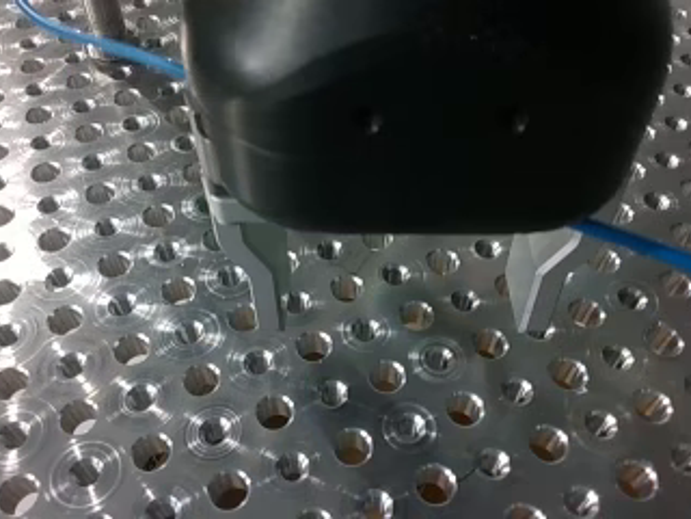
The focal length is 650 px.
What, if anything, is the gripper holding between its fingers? The gripper is not holding anything between its fingers.
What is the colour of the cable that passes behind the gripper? Blue
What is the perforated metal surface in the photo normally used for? Mounting and securing equipment or workpieces
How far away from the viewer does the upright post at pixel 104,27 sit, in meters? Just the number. 0.229
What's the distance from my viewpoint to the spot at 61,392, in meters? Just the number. 0.157
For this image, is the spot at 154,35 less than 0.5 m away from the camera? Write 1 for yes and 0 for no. 1
